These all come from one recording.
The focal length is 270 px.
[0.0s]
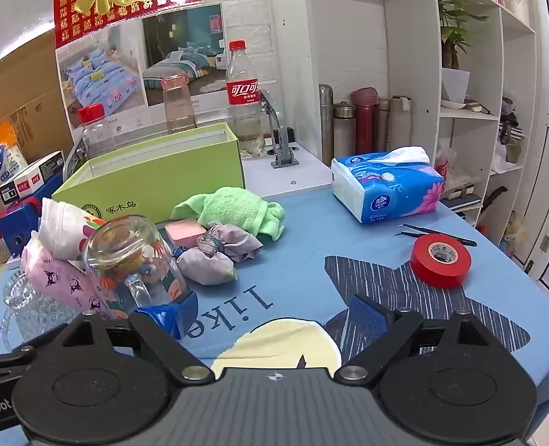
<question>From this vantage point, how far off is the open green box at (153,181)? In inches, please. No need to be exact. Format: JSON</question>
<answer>{"result_in": 13}</answer>
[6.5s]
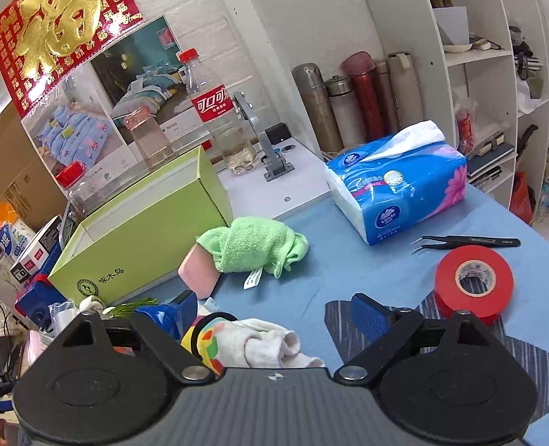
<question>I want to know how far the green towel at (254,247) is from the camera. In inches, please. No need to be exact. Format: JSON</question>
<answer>{"result_in": 10}</answer>
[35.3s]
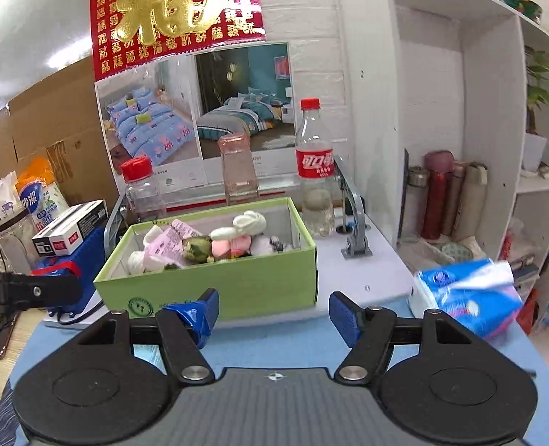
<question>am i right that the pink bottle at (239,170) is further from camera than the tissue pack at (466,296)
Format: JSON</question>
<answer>{"result": true}</answer>
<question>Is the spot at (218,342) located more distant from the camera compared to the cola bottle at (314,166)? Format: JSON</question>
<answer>{"result": false}</answer>
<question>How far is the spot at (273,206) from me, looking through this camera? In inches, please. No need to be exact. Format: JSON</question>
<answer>{"result_in": 17}</answer>
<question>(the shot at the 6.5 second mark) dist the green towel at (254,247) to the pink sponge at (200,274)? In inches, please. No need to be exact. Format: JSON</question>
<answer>{"result_in": 3}</answer>
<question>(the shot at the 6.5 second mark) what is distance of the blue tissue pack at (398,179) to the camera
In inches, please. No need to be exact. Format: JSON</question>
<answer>{"result_in": 9}</answer>
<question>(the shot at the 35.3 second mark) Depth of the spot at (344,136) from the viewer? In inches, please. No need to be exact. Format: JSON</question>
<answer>{"result_in": 21}</answer>
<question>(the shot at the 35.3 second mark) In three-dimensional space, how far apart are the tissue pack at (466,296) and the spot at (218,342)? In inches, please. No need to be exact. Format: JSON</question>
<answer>{"result_in": 12}</answer>
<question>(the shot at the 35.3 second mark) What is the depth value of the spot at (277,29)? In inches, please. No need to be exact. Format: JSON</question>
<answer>{"result_in": 17}</answer>
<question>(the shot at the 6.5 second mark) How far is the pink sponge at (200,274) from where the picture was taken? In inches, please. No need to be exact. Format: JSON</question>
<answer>{"result_in": 11}</answer>
